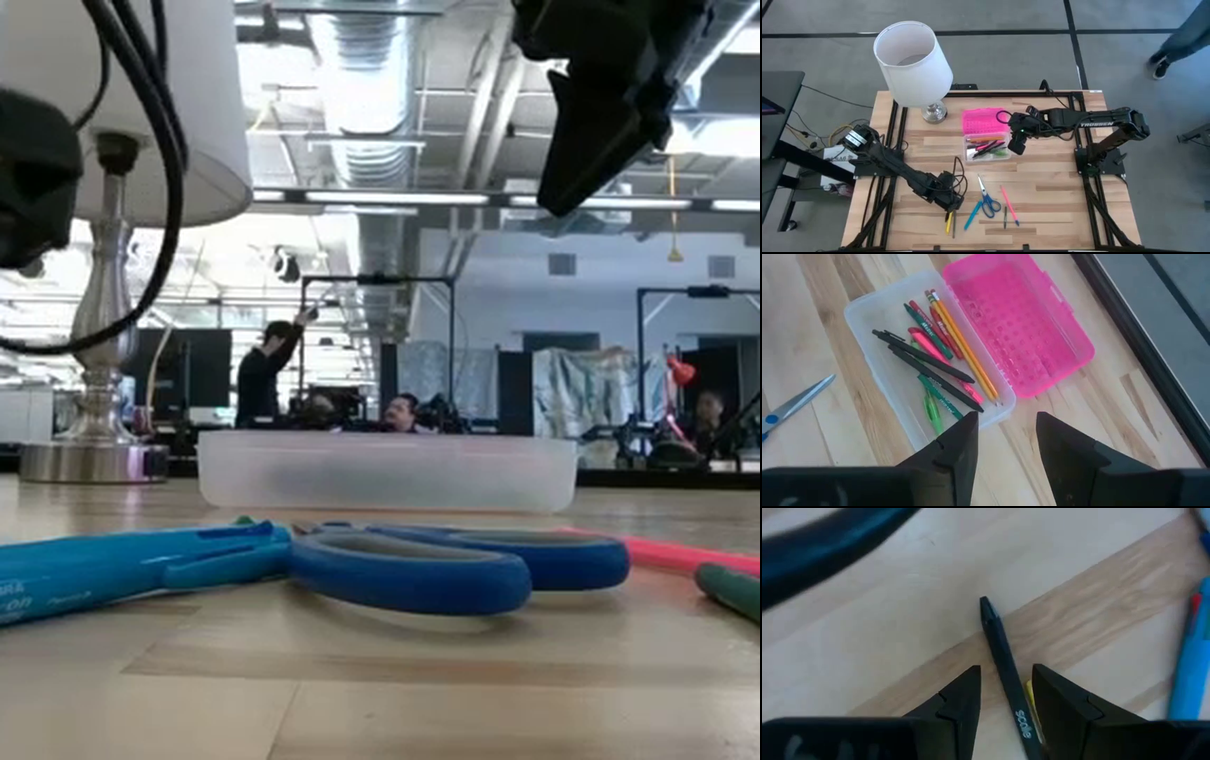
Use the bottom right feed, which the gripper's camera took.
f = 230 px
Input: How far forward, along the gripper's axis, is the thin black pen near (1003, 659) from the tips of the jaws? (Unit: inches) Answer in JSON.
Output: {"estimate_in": 0.5}
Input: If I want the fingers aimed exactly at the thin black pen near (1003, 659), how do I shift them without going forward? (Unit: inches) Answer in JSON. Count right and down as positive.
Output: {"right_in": -0.1, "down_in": -0.1}
